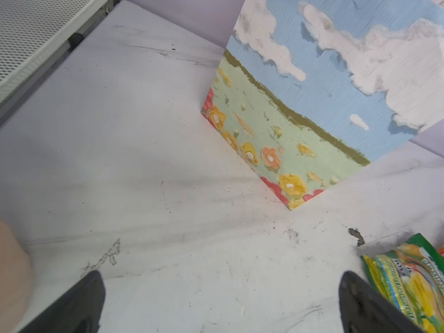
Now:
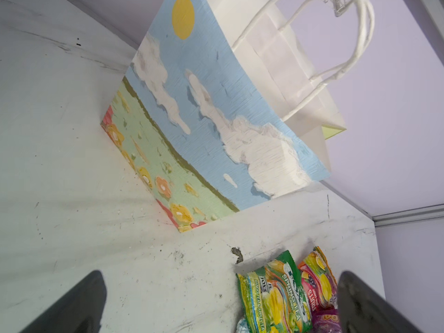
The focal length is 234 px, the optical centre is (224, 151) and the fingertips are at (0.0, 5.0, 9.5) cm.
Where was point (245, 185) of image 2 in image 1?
[380, 123]
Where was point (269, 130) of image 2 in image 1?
[419, 29]
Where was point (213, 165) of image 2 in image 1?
[336, 108]
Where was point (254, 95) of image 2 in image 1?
out of view
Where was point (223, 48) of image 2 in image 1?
out of view
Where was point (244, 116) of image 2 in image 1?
[382, 24]
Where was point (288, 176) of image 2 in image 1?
out of view
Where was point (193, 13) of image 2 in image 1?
out of view
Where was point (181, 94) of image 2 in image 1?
[293, 36]
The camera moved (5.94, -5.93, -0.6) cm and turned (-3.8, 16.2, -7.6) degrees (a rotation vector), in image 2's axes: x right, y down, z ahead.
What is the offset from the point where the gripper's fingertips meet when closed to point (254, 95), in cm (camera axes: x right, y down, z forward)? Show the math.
Same point in image 1: out of view, so can't triangulate
Depth by eye: about 18.4 cm
Right of the camera: about 2.4 cm
Down from the camera: about -4.1 cm
From the fingertips = (right, down, depth) - fingertips = (2.4, -4.1, 18.4) - (0.0, 5.0, 9.5) = (2.4, -9.1, 8.9) cm
Between the fingers? no
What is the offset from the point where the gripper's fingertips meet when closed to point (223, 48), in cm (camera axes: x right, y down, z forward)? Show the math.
Same point in image 1: out of view, so can't triangulate
Depth by eye: about 18.2 cm
Right of the camera: about -0.1 cm
Down from the camera: about -7.5 cm
From the fingertips = (right, down, depth) - fingertips = (-0.1, -7.5, 18.2) - (0.0, 5.0, 9.5) = (-0.1, -12.5, 8.7) cm
Between the fingers? no
